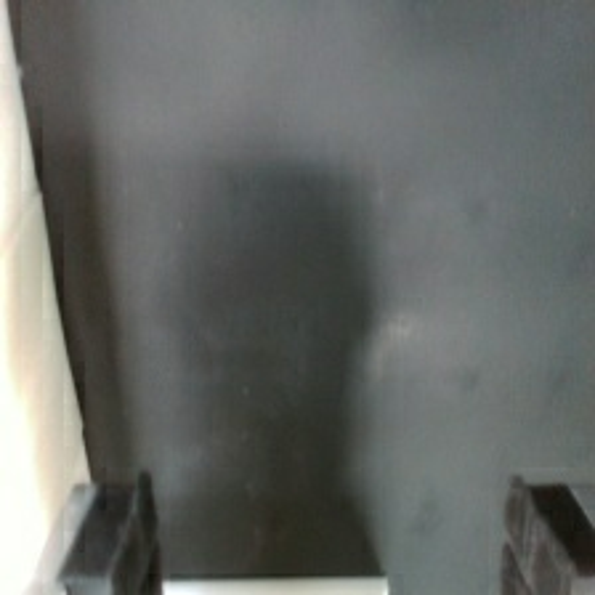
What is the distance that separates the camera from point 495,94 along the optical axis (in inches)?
4.28

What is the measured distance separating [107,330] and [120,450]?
30 mm

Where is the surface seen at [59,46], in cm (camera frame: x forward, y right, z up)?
(9.9, -5.7, 3.3)

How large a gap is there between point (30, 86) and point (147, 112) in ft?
0.090

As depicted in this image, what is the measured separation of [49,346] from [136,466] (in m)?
0.041

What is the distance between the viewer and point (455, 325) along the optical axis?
0.134 meters

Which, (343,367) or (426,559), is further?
(426,559)

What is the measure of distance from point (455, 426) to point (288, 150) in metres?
0.085

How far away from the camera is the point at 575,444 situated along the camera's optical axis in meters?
0.157

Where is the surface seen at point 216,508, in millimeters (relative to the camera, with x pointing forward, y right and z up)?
(158, -32, -46)

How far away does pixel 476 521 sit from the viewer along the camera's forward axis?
16.9 cm

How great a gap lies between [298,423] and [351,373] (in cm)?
2.2

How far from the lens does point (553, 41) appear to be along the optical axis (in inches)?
4.12

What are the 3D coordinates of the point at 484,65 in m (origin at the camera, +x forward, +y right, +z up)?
(0.106, 0.046, 0.032)

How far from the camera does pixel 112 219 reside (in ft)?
0.378

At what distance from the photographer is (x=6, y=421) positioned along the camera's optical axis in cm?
10.3

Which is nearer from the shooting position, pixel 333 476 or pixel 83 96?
pixel 83 96

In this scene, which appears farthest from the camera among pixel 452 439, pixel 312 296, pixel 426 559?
pixel 426 559

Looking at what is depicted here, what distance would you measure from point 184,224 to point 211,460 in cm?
5.5

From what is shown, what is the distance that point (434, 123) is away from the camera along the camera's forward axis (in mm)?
110

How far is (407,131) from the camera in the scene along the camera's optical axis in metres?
0.111

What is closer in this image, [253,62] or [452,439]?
[253,62]

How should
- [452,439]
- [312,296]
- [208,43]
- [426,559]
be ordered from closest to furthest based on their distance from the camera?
1. [208,43]
2. [312,296]
3. [452,439]
4. [426,559]
